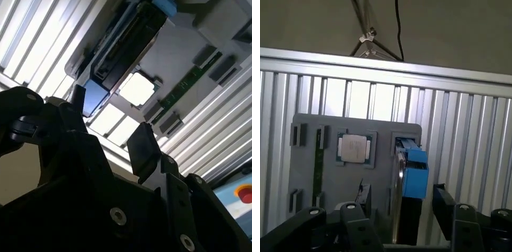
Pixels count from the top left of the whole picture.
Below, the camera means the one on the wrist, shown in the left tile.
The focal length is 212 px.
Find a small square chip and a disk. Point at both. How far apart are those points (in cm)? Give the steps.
Small square chip: pixel (136, 87), depth ≈ 30.8 cm
Disk: pixel (119, 51), depth ≈ 15.3 cm
Difference across the image ≈ 3.8 cm
Depth difference = 30.8 − 15.3 = 15.5 cm
Total distance = √(difference across the image² + depth difference²) = √(3.8² + 15.5²) = 16.0 cm
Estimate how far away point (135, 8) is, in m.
0.158
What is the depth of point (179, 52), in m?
0.294
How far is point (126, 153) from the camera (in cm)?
39.6
